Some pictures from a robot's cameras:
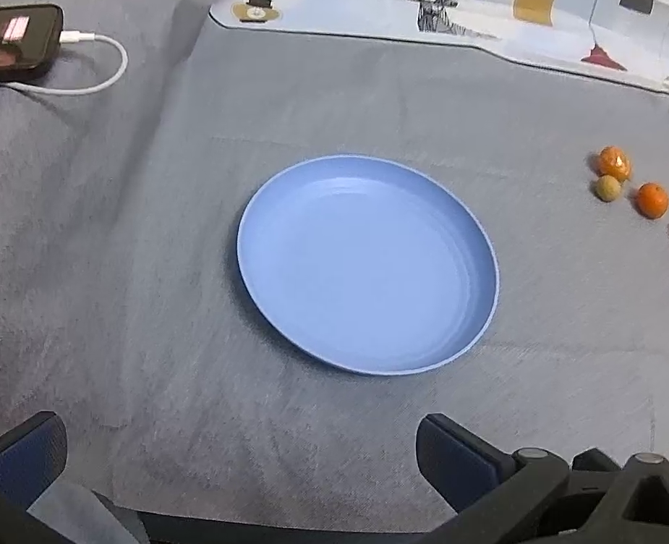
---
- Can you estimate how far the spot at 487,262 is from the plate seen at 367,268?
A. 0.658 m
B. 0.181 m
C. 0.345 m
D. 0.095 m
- D. 0.095 m
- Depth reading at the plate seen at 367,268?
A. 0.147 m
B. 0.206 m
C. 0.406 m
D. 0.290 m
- C. 0.406 m
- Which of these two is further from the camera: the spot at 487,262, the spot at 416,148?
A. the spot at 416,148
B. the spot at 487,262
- A. the spot at 416,148
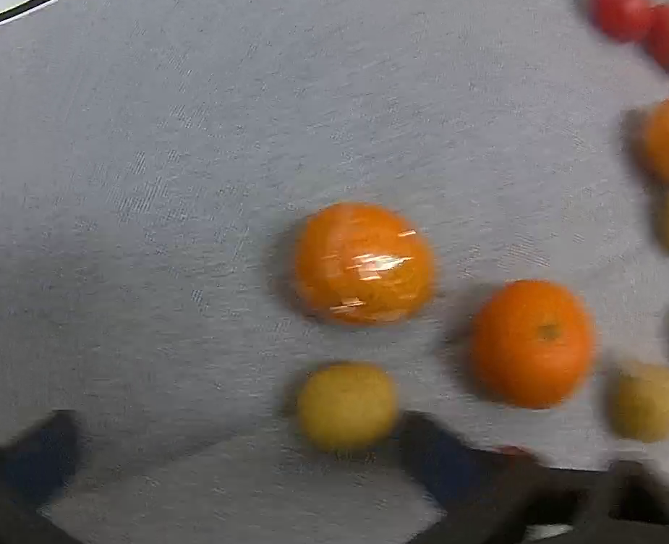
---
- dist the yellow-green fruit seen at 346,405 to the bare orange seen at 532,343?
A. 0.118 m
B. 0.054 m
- B. 0.054 m
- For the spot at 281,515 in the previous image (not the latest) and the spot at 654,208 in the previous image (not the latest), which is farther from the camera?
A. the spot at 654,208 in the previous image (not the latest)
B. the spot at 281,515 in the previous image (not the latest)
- A. the spot at 654,208 in the previous image (not the latest)
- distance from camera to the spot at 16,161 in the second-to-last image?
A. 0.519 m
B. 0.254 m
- B. 0.254 m
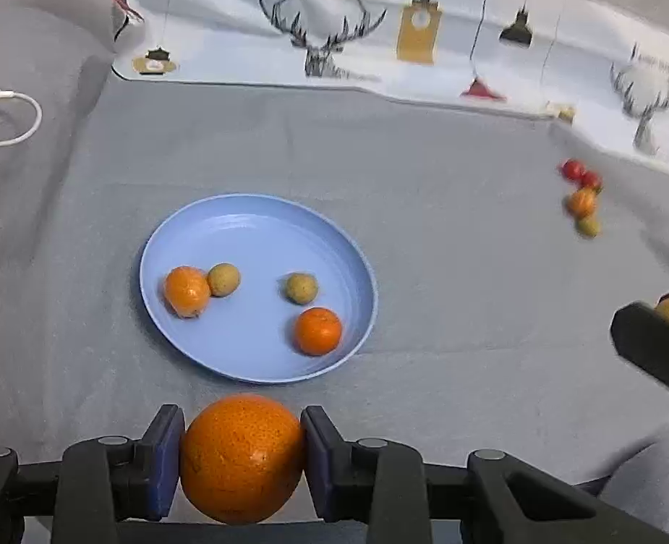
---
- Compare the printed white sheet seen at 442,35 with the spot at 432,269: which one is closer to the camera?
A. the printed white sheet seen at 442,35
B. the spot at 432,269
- B. the spot at 432,269
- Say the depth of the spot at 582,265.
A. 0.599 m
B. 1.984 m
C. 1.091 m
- A. 0.599 m
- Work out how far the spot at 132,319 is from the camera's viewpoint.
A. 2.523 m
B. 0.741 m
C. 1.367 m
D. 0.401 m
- D. 0.401 m
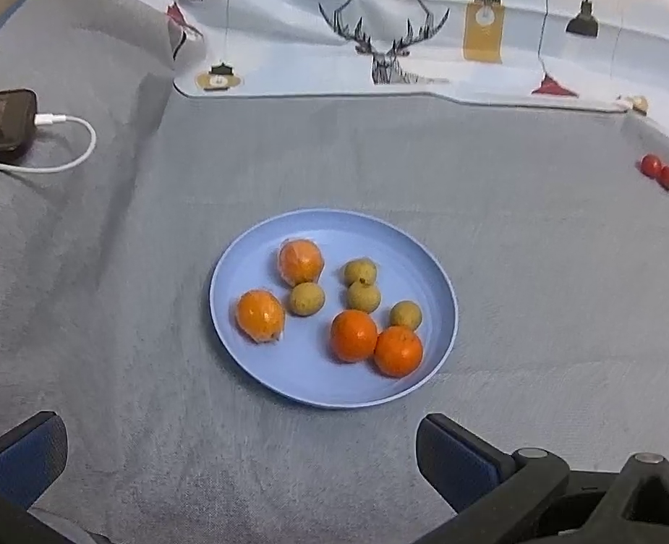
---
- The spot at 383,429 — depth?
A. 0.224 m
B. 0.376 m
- B. 0.376 m
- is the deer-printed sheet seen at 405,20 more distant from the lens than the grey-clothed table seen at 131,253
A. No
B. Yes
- B. Yes
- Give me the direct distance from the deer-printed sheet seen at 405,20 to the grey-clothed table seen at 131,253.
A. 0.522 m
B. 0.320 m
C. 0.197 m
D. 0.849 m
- A. 0.522 m
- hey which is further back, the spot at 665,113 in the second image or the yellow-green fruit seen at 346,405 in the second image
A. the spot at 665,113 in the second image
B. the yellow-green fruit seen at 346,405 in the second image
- A. the spot at 665,113 in the second image
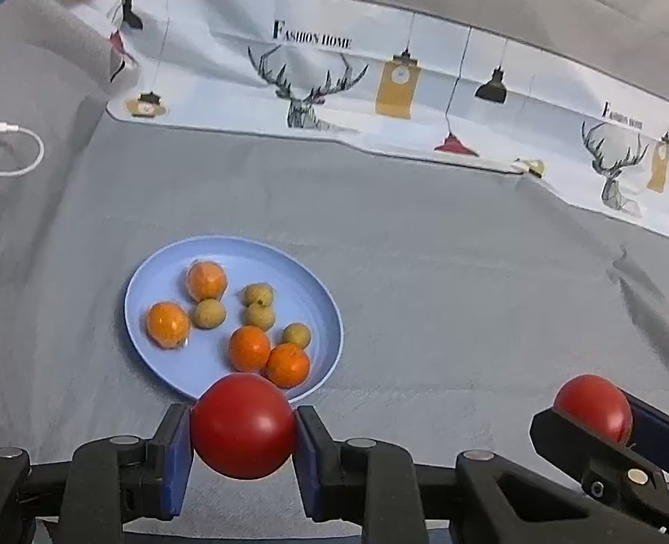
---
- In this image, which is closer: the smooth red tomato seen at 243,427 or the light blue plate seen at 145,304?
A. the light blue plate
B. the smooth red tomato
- B. the smooth red tomato
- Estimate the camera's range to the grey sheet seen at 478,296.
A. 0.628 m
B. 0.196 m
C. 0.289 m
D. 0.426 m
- A. 0.628 m
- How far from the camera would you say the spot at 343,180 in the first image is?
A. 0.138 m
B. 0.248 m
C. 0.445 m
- C. 0.445 m
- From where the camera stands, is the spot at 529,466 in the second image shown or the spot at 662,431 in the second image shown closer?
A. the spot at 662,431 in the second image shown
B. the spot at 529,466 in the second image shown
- B. the spot at 529,466 in the second image shown
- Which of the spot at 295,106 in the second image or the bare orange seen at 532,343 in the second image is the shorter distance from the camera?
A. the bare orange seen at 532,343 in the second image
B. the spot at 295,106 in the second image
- A. the bare orange seen at 532,343 in the second image
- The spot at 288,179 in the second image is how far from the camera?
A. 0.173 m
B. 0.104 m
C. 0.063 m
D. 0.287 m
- A. 0.173 m
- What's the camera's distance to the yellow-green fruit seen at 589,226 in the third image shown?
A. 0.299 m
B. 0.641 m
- B. 0.641 m
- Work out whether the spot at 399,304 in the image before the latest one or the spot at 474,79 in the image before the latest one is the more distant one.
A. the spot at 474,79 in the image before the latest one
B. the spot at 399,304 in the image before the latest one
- A. the spot at 474,79 in the image before the latest one
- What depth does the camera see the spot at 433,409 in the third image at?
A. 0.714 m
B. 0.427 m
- B. 0.427 m
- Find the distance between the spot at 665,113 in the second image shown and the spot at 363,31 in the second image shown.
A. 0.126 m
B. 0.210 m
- A. 0.126 m
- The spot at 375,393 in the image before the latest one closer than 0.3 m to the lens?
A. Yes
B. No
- B. No
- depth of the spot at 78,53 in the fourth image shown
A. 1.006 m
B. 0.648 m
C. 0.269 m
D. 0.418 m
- D. 0.418 m
